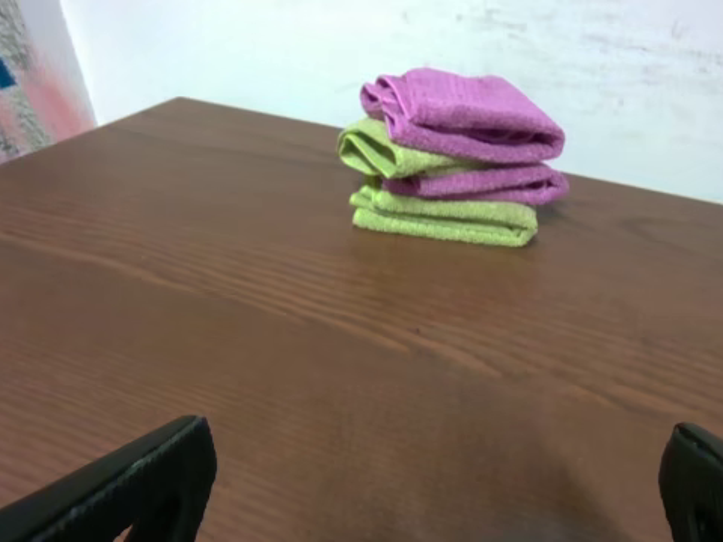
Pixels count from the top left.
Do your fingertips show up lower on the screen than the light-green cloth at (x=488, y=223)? Yes.
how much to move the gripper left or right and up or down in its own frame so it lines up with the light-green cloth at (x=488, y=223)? Shift 4.6cm to the right and 7.8cm down.
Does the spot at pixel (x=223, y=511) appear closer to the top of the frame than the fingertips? No.
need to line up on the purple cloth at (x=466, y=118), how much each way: Approximately 2.3cm to the right and 1.4cm up.
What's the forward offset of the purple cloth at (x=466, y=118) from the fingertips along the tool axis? 31.3cm more.
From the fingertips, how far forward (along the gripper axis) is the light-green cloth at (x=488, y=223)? I'd say 33.1cm.
